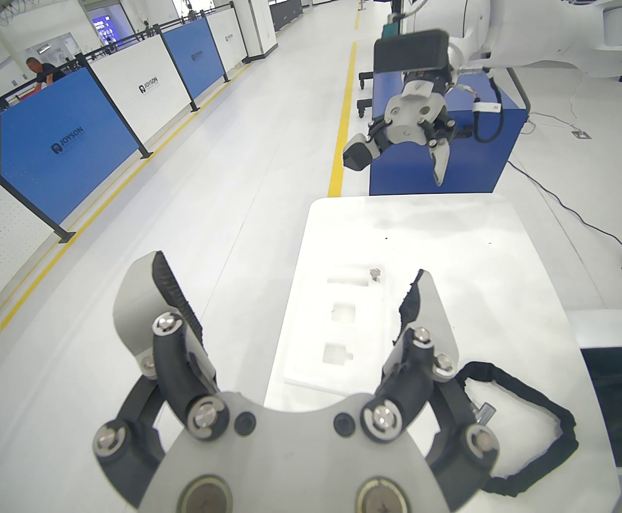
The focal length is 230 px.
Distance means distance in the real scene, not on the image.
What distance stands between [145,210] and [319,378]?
234.0 centimetres

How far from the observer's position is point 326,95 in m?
2.90

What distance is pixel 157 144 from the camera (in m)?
3.11

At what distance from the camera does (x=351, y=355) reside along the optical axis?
45.0 cm

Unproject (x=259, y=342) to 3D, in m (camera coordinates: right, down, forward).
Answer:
(-0.192, 0.411, 1.158)

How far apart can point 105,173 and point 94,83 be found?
3.002ft

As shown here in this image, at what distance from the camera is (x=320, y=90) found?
306.7 centimetres

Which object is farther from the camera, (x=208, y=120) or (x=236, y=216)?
(x=208, y=120)

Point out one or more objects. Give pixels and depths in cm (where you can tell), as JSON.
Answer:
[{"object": "blue cart", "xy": [473, 165], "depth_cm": 68.9}, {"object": "key", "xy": [373, 273], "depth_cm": 54.8}, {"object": "chain lock", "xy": [537, 396]}]

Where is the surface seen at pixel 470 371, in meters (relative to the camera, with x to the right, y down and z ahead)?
(0.311, 0.200, 0.401)

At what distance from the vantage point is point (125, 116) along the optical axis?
260.5cm

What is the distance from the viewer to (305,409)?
1.368 feet

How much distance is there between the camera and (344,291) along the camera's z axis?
54.3cm

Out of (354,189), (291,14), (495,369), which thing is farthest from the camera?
(291,14)

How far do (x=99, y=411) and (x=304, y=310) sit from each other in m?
1.30

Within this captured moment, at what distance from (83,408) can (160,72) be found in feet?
12.79

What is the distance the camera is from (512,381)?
14.79 inches

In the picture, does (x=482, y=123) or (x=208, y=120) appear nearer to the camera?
(x=482, y=123)
